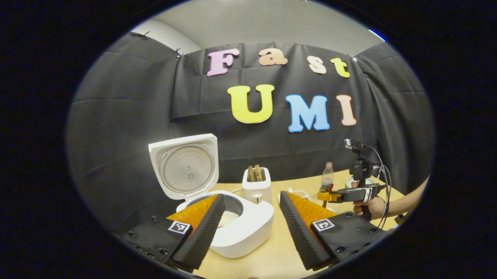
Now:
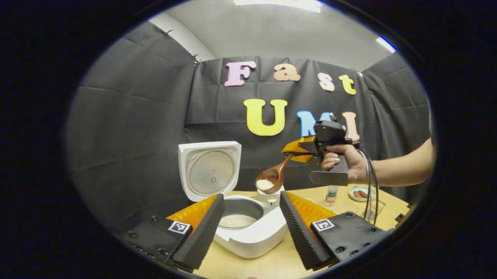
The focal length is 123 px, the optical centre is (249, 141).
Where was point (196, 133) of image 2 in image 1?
[182, 126]
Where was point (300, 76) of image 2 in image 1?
[287, 59]
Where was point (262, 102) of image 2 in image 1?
[247, 88]
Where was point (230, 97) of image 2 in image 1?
[213, 87]
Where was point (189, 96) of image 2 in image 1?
[173, 90]
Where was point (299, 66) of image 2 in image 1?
[286, 50]
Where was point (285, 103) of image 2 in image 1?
[271, 87]
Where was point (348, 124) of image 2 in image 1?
[343, 108]
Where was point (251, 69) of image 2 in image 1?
[234, 56]
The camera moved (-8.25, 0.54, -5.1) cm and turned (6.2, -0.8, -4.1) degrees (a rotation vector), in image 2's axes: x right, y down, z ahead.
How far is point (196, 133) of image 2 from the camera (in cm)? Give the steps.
Same point in image 1: (182, 126)
Lens distortion: too large to triangulate
Depth by eye ~ 96.6 cm
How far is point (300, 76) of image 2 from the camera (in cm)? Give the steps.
Same point in image 1: (287, 59)
Lens distortion: too large to triangulate
Depth by eye ~ 93.3 cm
